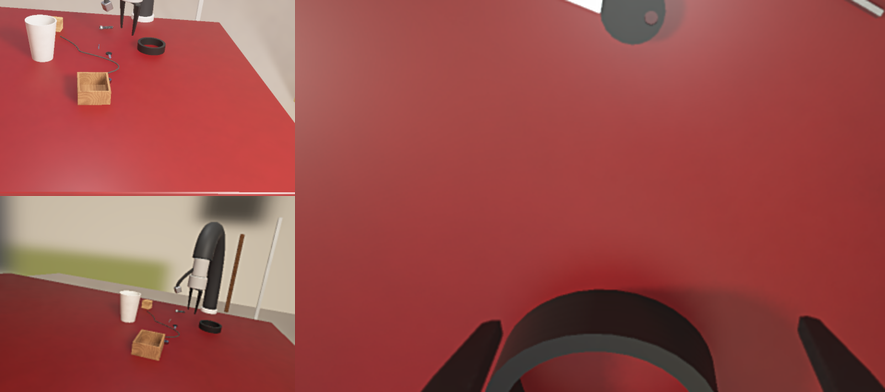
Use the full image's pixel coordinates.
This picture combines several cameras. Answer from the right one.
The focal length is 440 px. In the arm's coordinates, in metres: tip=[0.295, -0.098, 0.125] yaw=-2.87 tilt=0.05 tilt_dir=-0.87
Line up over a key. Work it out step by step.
Key: pixel (610, 1)
Spot straight below the gripper: (651, 195)
Error right in the image ≈ -0.011 m
Error up in the image ≈ 0.065 m
Image right, in the arm's axes = (cos(yaw), sin(yaw)) = (cos(-2.87), sin(-2.87)) = (-0.963, -0.268)
Image up, in the arm's axes = (-sin(yaw), cos(yaw)) = (0.268, -0.963)
Move = error right × image right + error up × image up = -0.011 × (-0.963, -0.268) + 0.065 × (0.268, -0.963) = (0.028, -0.060) m
Goal = tip + move = (0.295, -0.098) + (0.028, -0.060) = (0.323, -0.158) m
Length of the move = √(0.028² + (-0.060)²) = 0.066 m
Lined up to begin with (within 0.02 m)? 0.066 ≥ 0.02, so no
